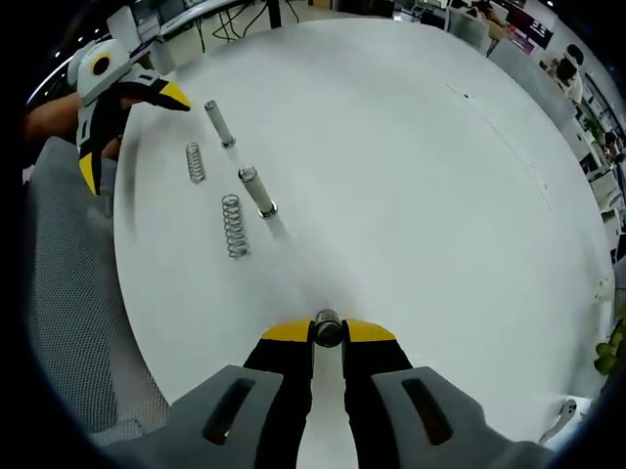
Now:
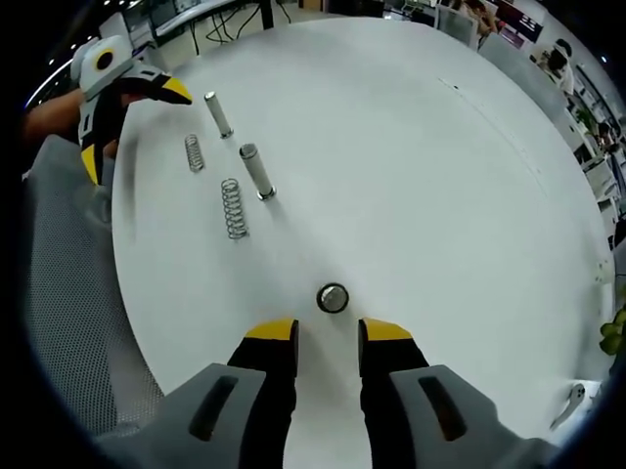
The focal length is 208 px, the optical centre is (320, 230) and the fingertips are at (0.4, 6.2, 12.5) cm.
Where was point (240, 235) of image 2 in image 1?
[240, 253]
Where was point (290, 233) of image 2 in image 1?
[291, 249]
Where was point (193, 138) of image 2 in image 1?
[194, 146]
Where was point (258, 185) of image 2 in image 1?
[259, 203]
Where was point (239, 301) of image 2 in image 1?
[239, 316]
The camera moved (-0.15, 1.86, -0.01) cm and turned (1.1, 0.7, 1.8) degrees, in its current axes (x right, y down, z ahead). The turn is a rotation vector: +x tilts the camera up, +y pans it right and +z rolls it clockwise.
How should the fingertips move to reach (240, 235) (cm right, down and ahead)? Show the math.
In image 1: (240, 253)
Lens distortion: small
Without the rotation = (240, 253) rotated by (-1.1, -0.7, -1.8) degrees = (238, 260)
Disparity in y = 260 - 235 = 25 px
Pixels from centre = 260 - 230 = 30 px
Depth = (focal length * move down - pixels from centre * move ahead) / disparity = (208 * 1.86 - 30 * (-0.01)) / 25 = (386.88 - (-0.3)) / 25 = 387.18 / 25 = 15.5 cm
Right of the camera ≈ -6.4 cm
Down from the camera ≈ 0.4 cm
From the fingertips = (right, down, depth) - fingertips = (-6.4, 0.4, 15.5) - (0.4, 6.2, 12.5) = (-6.8, -5.8, 3.0) cm
If I closed now, would that point be between the fingertips? no
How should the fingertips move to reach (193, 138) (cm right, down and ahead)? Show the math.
In image 1: (194, 146)
Lens distortion: too large to triangulate
Depth by eye ≈ 18.8 cm
Right of the camera ≈ -14.6 cm
Down from the camera ≈ -10.6 cm
From the fingertips = (right, down, depth) - fingertips = (-14.6, -10.6, 18.8) - (0.4, 6.2, 12.5) = (-15.0, -16.8, 6.3) cm
If I closed now, would that point be between the fingertips? no
